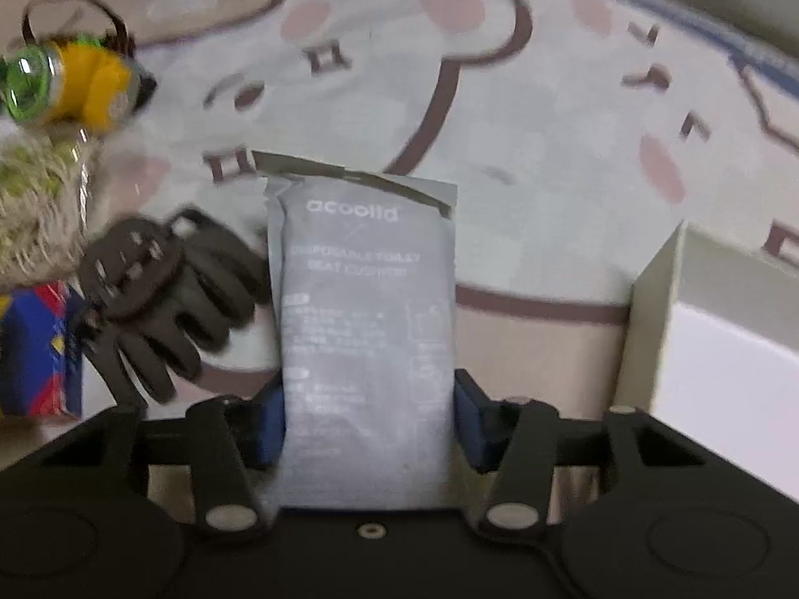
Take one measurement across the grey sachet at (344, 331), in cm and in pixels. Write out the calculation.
True span ≈ 4.9 cm
Endpoints: (276, 331), (455, 331)
Span in the image = 455 − 276 = 179 px
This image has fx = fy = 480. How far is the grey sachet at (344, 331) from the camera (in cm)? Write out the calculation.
Depth = focal length × true span / span in the image = 480 × 4.9 / 179 = 13.1 cm
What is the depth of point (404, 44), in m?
0.285
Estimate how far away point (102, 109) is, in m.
0.248
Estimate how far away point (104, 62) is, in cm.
24.3
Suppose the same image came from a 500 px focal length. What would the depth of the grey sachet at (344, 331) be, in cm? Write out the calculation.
Depth = focal length × true span / span in the image = 500 × 4.9 / 179 = 13.7 cm
